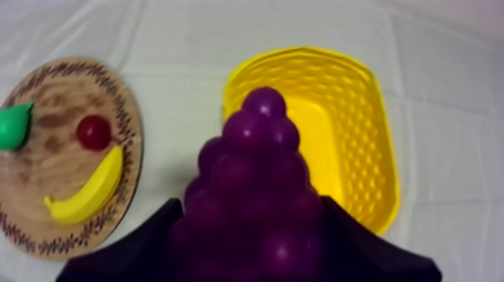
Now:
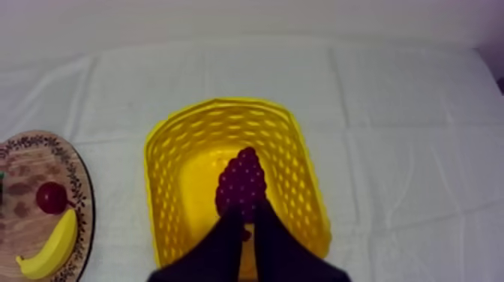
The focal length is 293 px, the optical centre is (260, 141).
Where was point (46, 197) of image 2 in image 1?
[88, 132]
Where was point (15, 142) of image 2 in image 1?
[51, 68]
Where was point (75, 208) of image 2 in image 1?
[121, 146]
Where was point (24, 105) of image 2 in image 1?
[62, 30]
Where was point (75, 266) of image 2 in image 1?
[116, 210]
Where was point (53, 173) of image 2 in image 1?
[96, 105]
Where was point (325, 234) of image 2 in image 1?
[392, 198]
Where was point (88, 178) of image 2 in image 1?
[138, 112]
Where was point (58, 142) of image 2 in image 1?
[104, 71]
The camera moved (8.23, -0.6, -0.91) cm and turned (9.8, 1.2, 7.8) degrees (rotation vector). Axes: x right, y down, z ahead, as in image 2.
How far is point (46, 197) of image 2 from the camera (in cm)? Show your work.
Match in image 1: (88, 132)
Lens distortion: too large to triangulate
Depth by eye ≈ 32.5 cm
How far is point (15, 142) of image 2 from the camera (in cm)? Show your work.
Match in image 1: (51, 68)
Lens distortion: too large to triangulate
Depth by eye ≈ 38.7 cm
